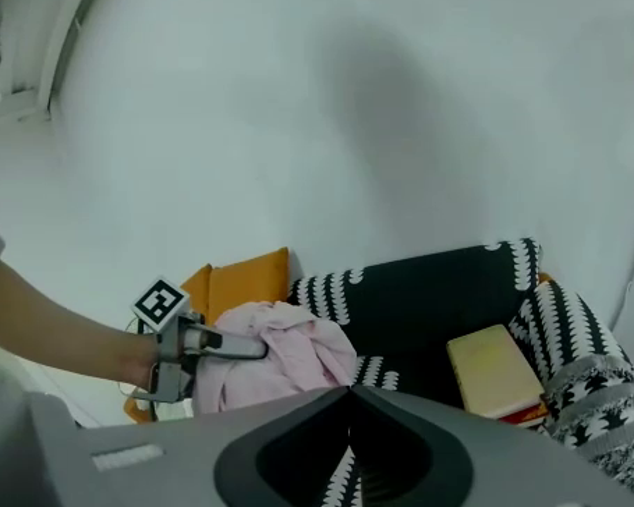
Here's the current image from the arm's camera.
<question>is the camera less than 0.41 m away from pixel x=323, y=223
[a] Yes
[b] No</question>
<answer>[b] No</answer>
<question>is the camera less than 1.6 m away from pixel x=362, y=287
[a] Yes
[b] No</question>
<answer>[a] Yes</answer>
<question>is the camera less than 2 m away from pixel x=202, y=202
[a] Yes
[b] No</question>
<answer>[a] Yes</answer>
